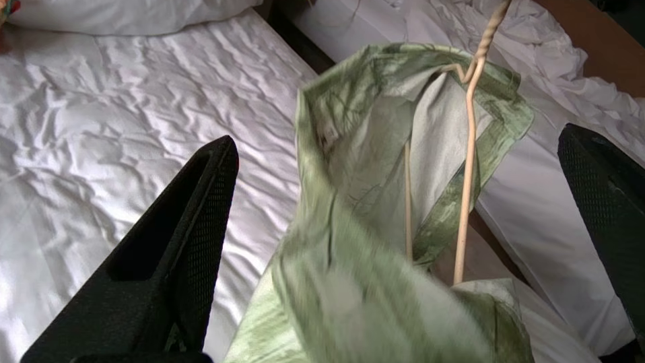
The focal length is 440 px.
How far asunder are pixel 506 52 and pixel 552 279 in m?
0.88

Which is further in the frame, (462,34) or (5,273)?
(462,34)

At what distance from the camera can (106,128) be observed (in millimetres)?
670

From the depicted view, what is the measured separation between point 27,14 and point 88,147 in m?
0.32

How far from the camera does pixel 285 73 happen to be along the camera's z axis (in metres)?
0.98

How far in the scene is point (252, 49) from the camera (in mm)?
1028

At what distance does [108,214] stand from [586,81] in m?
1.63

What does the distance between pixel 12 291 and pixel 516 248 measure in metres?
1.18

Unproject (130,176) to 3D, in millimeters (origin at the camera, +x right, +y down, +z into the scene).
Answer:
(-260, -8, 615)

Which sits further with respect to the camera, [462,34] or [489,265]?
[462,34]

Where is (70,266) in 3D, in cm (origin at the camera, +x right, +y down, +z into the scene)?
(-26.9, 9.0, 49.1)

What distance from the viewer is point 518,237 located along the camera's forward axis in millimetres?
1235

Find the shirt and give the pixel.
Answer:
[345, 265]

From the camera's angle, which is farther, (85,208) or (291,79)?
(291,79)

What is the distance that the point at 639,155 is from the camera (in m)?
1.30

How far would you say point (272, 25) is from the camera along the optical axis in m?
2.00

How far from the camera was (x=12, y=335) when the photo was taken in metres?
0.42

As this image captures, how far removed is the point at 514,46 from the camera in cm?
160.4
